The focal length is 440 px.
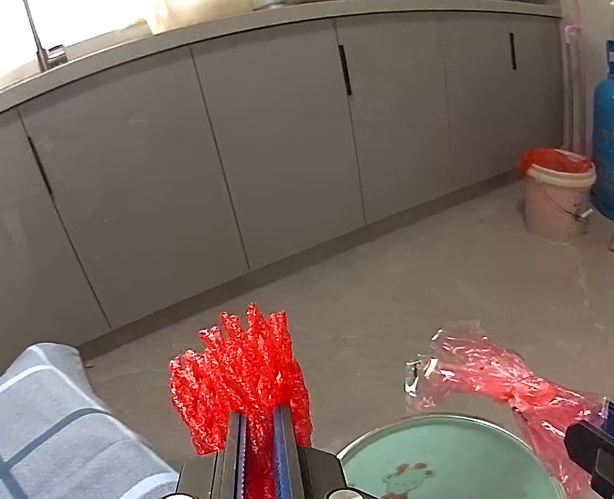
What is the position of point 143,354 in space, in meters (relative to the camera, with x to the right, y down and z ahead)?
(-0.447, 0.284, 1.112)

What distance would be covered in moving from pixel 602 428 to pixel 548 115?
1.955 metres

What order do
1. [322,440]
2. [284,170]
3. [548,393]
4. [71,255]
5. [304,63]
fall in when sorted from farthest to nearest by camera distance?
1. [284,170]
2. [304,63]
3. [71,255]
4. [322,440]
5. [548,393]

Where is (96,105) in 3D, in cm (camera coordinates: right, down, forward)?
(-46.5, -34.5, 87.9)

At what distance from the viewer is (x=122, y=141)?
37.10 inches

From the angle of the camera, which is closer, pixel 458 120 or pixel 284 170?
pixel 284 170

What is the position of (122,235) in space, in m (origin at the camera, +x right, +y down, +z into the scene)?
(-0.456, -0.044, 1.024)

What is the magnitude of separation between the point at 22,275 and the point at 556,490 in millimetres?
1124

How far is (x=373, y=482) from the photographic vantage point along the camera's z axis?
1.269 feet

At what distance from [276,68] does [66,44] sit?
78.3 cm

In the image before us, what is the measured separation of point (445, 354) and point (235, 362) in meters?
0.128

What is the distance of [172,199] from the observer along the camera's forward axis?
105.8 cm

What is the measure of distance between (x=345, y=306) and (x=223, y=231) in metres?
0.387

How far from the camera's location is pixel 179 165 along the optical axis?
3.396 ft

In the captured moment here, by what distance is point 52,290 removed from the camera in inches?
38.29

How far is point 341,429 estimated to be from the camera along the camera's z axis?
836 millimetres

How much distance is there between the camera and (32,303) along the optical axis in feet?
3.124

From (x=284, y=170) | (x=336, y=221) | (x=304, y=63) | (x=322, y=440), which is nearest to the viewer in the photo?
(x=322, y=440)

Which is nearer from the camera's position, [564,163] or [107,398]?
[107,398]

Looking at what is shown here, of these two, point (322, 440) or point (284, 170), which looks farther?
point (284, 170)

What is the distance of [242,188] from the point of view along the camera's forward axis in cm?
114.3

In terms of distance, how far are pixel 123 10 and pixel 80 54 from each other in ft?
0.706

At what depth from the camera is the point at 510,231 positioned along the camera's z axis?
4.625 ft
